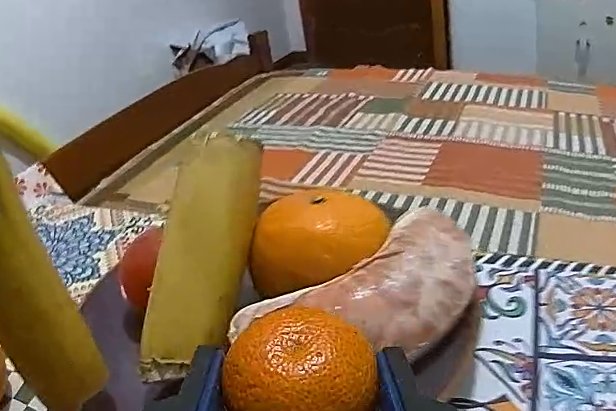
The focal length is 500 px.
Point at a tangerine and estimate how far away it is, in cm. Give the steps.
Location: (299, 382)
Endpoints: (222, 382), (378, 382)
Size in the image = 378 - 222 = 156 px
True size ~ 3.5 cm
Distance from the camera = focal length * true size / size in the image = 500 * 3.5 / 156 = 11.2 cm
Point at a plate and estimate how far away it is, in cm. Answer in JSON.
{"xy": [117, 308], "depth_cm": 25.3}
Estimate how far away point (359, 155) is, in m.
0.850
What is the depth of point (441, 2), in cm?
179.9
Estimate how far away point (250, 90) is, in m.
1.293
